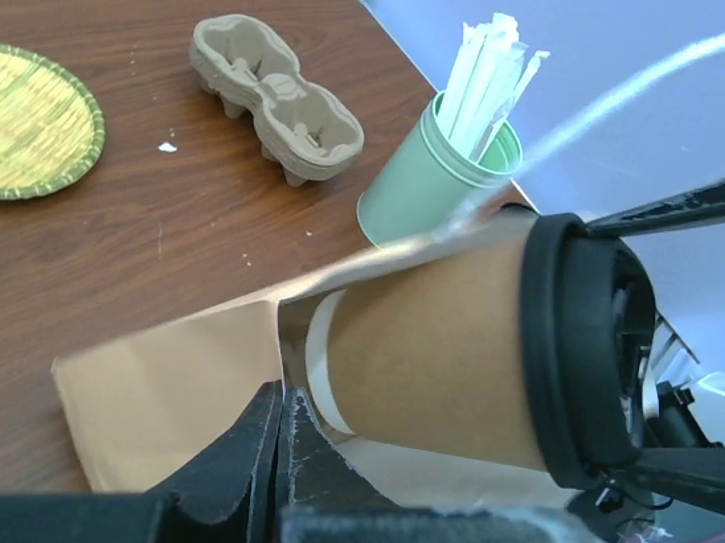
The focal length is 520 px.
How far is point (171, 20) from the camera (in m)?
0.628
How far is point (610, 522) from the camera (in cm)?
53.4
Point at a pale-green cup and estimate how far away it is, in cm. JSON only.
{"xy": [426, 177], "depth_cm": 50.1}
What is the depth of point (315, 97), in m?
0.571
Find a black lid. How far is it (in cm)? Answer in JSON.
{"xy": [588, 307], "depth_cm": 13.4}
